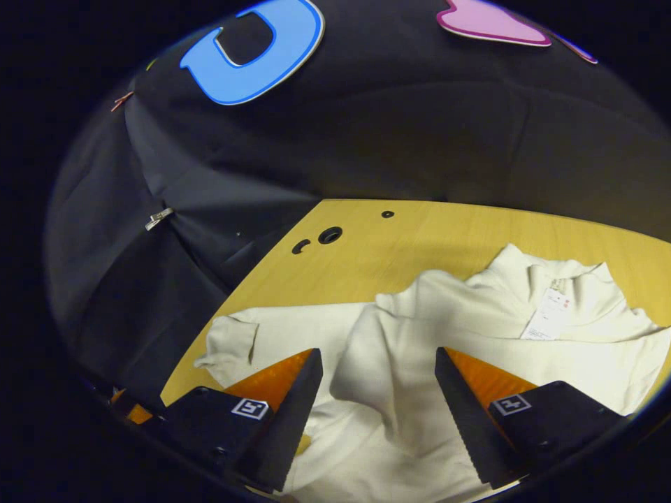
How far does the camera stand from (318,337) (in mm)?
275

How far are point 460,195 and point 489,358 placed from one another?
0.307m

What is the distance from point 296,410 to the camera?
8.1 cm

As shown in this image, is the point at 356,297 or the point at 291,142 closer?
the point at 356,297

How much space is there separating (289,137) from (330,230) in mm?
223

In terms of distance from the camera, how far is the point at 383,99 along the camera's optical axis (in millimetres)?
226

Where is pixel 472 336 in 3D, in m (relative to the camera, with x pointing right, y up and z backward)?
(0.140, -0.102, -0.187)

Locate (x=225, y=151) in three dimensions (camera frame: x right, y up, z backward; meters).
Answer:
(-0.276, 0.271, -0.446)

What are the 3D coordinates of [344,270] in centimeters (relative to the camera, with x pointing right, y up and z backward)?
(1.4, -3.3, -34.8)

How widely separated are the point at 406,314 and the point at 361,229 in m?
0.213

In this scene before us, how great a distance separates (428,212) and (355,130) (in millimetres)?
208

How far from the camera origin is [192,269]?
651mm

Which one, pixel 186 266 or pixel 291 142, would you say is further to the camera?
pixel 186 266

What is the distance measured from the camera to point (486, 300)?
8.17 inches

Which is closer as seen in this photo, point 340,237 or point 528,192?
point 528,192

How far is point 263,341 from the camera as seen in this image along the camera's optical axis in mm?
303

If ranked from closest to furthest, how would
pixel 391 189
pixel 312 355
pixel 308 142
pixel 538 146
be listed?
pixel 312 355, pixel 538 146, pixel 308 142, pixel 391 189

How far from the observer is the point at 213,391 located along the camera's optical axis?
0.241 ft

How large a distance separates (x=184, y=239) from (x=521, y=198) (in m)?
0.875

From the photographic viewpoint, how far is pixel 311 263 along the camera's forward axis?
39.6 cm

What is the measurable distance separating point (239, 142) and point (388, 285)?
44.9 centimetres

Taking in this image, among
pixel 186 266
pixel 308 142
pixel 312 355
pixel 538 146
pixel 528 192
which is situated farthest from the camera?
pixel 186 266

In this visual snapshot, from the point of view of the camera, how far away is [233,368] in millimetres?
278
